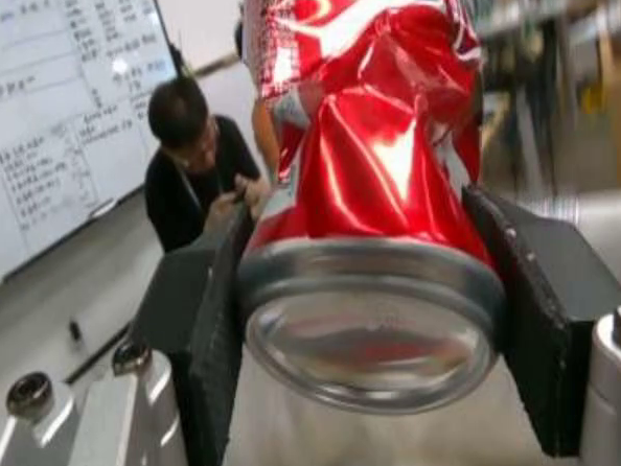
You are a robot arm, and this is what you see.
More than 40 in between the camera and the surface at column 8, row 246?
Yes.

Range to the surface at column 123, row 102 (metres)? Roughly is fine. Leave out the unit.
2.39

